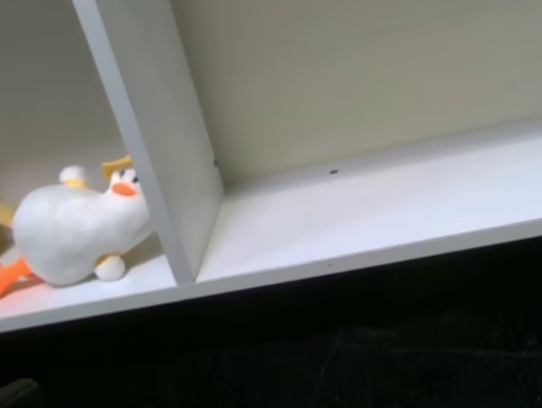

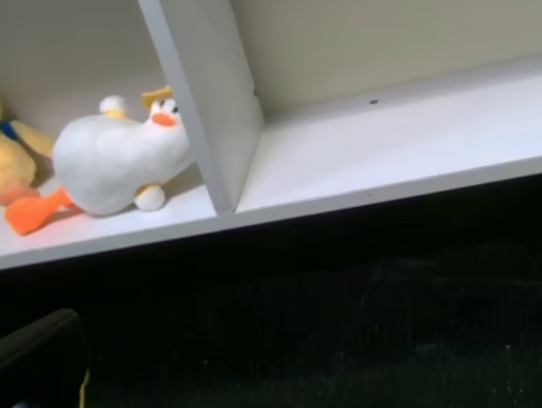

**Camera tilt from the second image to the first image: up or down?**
up

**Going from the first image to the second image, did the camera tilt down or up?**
down

